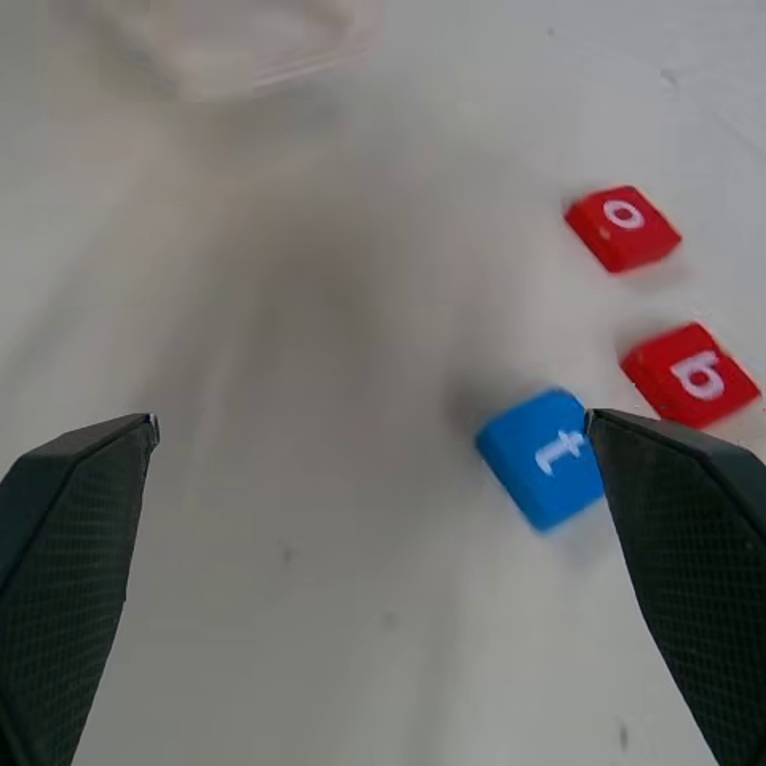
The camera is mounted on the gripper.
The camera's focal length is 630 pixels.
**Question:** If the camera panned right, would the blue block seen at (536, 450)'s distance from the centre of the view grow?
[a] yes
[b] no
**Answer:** b

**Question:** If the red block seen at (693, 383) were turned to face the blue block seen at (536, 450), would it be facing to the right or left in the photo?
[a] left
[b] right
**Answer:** a

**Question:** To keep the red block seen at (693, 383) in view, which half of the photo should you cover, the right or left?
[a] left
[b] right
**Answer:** a

